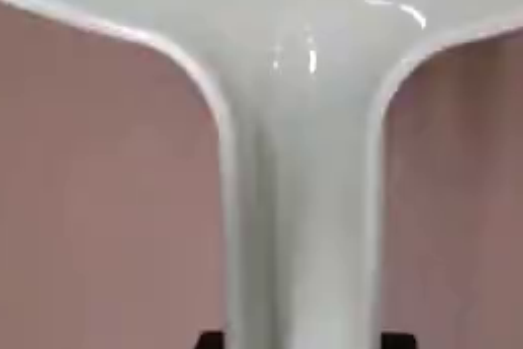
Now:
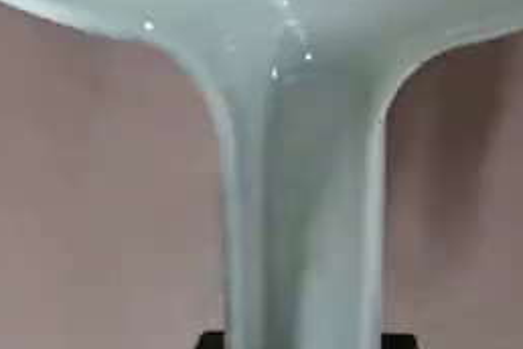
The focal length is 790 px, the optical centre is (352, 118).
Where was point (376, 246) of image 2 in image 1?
moved
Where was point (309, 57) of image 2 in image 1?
moved
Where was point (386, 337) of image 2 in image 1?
on the gripper
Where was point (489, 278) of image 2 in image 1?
out of view
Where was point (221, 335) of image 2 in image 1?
on the gripper
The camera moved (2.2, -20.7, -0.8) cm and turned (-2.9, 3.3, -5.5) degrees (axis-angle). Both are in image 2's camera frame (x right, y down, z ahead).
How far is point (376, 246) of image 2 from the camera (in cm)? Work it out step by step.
In image 1: it moved, so can't triangulate
Depth ≈ 14.3 cm
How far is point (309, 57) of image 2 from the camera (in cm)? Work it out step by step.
In image 1: it moved, so can't triangulate
Depth ≈ 14.5 cm
